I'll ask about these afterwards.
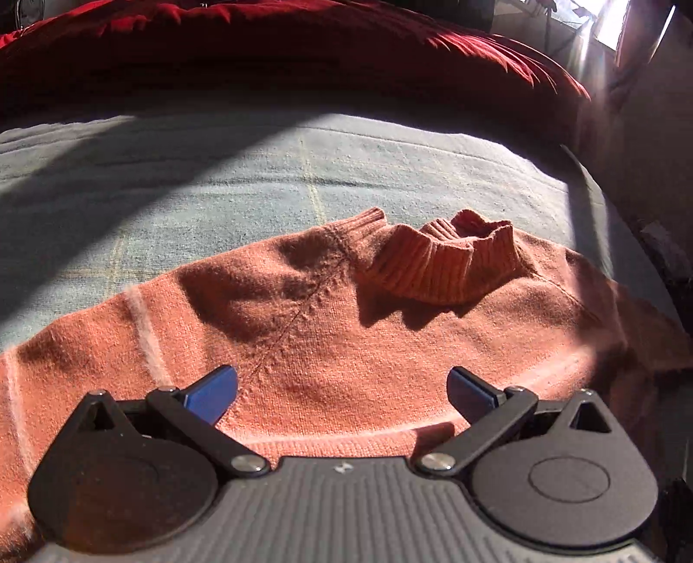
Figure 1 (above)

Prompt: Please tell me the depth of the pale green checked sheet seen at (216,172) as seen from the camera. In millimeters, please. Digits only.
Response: 255

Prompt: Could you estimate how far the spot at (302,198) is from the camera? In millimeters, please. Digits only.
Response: 256

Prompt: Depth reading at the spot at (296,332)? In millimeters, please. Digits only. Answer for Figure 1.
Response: 176

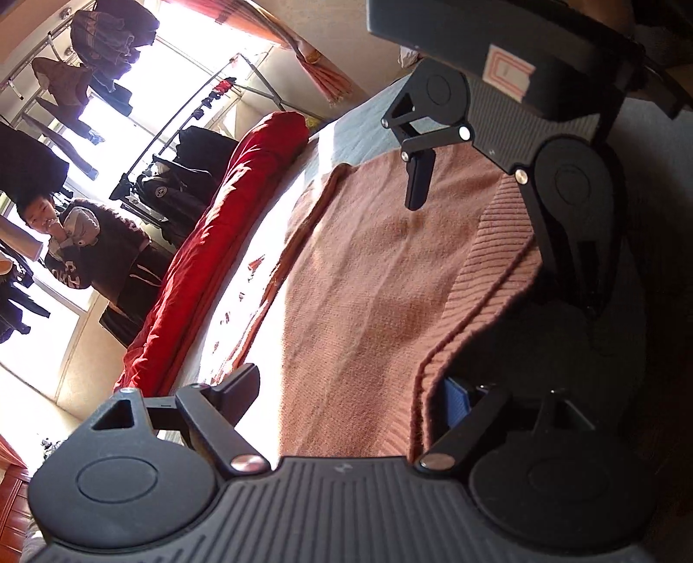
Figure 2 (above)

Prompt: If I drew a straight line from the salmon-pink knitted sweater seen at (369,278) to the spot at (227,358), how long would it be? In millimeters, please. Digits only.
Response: 265

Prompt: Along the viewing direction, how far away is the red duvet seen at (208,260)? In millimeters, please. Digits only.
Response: 868

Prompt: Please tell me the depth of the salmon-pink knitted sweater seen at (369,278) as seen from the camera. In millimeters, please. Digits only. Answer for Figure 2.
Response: 293

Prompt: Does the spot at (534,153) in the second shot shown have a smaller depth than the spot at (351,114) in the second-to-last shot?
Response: yep

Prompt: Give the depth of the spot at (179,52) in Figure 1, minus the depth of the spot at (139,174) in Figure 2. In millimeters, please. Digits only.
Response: -1178

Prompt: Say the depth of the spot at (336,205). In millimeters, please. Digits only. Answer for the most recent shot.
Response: 448

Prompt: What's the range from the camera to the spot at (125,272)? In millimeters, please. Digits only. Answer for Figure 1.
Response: 178

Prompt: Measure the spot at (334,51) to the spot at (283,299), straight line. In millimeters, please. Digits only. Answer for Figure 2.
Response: 1894

